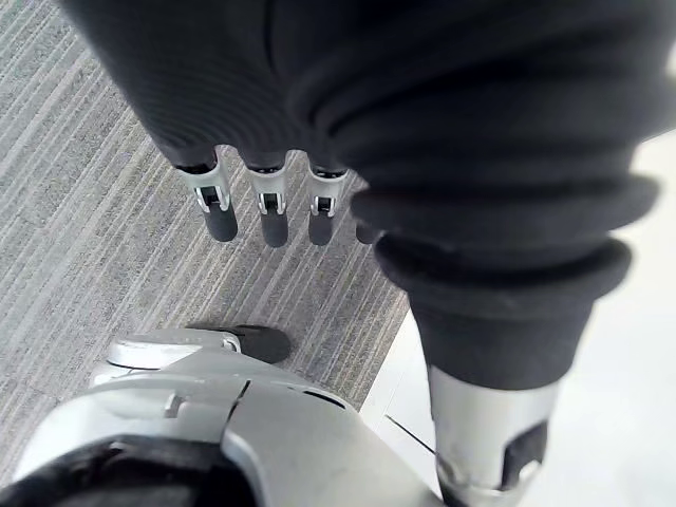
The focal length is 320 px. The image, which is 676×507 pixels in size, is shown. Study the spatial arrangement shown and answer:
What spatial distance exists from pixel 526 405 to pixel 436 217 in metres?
0.046

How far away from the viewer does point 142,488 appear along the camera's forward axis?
0.072 m

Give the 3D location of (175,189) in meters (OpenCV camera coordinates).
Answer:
(-0.277, -0.119, 0.517)

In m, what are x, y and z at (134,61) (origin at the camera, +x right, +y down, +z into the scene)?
(-0.043, -0.041, 0.065)

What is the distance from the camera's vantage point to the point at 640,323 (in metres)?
0.260

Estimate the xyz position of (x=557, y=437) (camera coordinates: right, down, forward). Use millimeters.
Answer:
(180, 149, 274)

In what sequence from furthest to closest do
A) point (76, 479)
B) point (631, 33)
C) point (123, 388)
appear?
point (123, 388) → point (76, 479) → point (631, 33)

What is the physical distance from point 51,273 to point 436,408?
0.598m

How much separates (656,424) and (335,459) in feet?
0.897

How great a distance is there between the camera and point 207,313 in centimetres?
51.4

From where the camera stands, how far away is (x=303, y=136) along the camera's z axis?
0.078m

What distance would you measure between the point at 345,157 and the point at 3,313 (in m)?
0.628

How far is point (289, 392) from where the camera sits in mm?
79

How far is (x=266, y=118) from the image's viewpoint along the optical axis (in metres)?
0.076

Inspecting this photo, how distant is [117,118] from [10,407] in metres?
0.455

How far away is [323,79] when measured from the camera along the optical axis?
56 millimetres

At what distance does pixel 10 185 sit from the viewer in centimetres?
45.7

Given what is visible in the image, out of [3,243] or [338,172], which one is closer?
[338,172]

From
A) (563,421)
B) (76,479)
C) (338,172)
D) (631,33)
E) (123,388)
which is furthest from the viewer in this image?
(563,421)

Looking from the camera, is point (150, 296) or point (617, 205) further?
point (150, 296)

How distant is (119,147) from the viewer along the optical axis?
500 mm

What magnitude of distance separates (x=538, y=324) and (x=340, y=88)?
0.187 ft

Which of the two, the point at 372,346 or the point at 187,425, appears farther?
the point at 372,346
